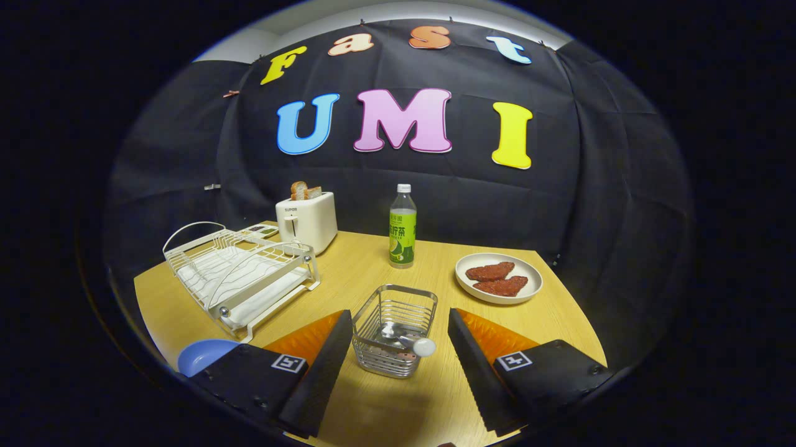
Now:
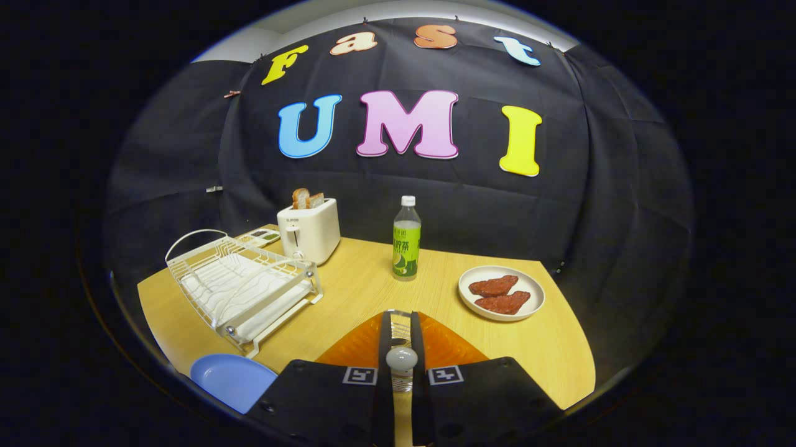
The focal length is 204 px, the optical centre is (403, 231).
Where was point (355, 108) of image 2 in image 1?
[352, 106]
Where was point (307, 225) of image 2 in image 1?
[305, 214]
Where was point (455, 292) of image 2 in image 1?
[452, 277]
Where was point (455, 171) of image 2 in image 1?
[449, 165]
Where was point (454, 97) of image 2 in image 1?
[447, 94]
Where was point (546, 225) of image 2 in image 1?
[540, 217]
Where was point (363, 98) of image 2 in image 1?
[360, 96]
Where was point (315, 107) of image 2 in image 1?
[313, 106]
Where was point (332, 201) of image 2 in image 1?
[329, 194]
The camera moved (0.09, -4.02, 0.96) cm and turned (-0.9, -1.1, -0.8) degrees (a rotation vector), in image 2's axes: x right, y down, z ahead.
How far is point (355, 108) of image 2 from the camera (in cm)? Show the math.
In image 1: (352, 106)
Lens distortion: too large to triangulate
Depth by eye ≈ 58.8 cm
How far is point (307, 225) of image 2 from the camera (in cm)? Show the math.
In image 1: (305, 214)
Lens distortion: too large to triangulate
Depth by eye ≈ 43.9 cm
